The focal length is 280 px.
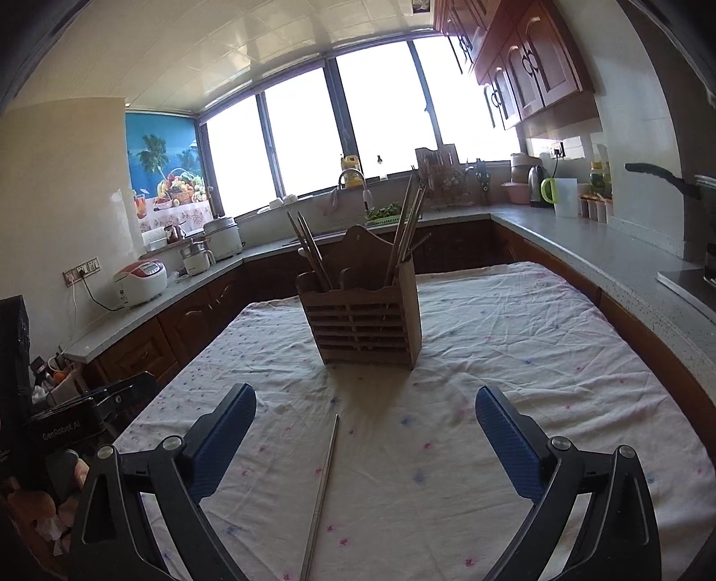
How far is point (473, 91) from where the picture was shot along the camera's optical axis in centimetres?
145.8

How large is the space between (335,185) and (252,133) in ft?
3.085

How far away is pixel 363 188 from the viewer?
5.764ft

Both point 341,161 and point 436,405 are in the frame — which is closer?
point 436,405

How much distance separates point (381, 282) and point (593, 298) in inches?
16.65

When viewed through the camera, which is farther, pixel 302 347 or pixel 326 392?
pixel 302 347

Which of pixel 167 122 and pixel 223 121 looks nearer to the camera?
pixel 167 122

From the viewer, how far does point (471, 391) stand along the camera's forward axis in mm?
287

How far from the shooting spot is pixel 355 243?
0.378 metres

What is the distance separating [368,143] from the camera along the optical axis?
181.0cm

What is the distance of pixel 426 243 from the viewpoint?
1.317 metres

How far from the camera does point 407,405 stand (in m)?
0.294

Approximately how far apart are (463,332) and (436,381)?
11.8 cm

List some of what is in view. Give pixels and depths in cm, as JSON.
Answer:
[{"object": "metal chopsticks", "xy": [323, 487], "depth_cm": 21.0}]

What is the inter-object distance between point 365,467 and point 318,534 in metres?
0.081

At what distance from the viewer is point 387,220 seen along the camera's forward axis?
4.617ft

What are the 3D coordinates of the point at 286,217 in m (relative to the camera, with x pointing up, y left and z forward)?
(0.685, 0.594, 1.984)

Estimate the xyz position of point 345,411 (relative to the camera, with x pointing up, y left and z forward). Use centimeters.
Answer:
(-12.2, 2.1, 30.6)
